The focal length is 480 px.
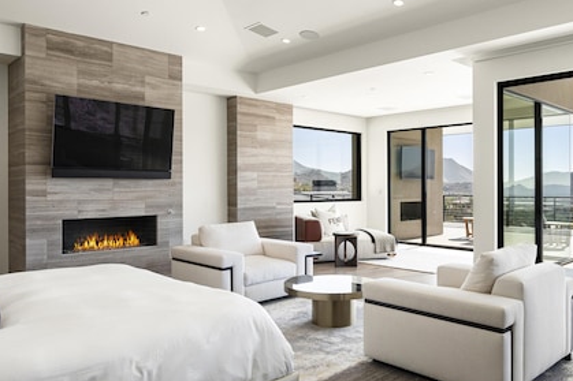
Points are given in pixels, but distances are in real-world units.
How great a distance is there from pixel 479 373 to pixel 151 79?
5164 millimetres

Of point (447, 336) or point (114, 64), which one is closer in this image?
point (447, 336)

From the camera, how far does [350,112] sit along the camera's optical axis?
951 centimetres

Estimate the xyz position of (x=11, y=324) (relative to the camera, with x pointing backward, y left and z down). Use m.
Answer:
(-2.39, 1.26, 0.62)

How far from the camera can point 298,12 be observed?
5293 millimetres

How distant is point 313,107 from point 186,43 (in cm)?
314

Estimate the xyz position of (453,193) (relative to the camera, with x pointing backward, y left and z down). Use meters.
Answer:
(-9.94, -3.56, 0.06)

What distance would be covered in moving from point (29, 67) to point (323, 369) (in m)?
4.45

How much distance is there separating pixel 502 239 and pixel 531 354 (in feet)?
9.14

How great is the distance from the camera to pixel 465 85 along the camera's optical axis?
674 cm

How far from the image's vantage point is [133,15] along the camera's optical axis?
5395mm

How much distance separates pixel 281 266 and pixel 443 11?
3.18 meters

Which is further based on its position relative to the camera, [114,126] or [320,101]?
[320,101]

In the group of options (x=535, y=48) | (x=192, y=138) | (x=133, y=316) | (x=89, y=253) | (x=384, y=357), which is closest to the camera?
(x=133, y=316)

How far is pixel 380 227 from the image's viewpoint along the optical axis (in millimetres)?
9943

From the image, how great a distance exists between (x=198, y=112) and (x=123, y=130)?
1.67 m

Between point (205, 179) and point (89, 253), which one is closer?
point (89, 253)

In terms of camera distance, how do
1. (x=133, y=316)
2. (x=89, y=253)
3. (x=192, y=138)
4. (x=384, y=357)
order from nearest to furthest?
(x=133, y=316) → (x=384, y=357) → (x=89, y=253) → (x=192, y=138)

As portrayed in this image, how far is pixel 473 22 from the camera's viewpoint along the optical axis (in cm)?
472

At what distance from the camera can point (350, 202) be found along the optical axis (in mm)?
10065

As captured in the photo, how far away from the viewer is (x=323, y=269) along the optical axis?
7.11 metres

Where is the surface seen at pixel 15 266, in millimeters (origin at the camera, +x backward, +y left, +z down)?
(-5706, 2965, 841)

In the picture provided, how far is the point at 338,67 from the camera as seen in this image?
244 inches
